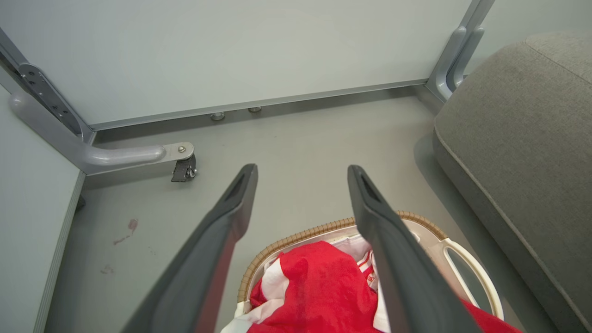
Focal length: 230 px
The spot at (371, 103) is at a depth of 722 mm.
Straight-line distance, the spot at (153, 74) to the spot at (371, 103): 596 mm.
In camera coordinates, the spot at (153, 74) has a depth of 452 mm.
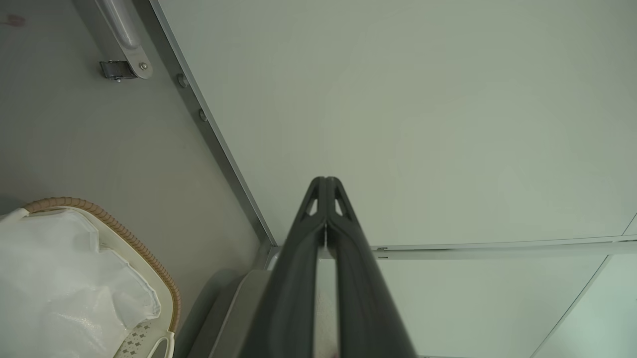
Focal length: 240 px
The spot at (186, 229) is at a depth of 619 mm.
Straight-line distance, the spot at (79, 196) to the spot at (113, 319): 214 mm.
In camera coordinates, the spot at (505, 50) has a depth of 452 mm.
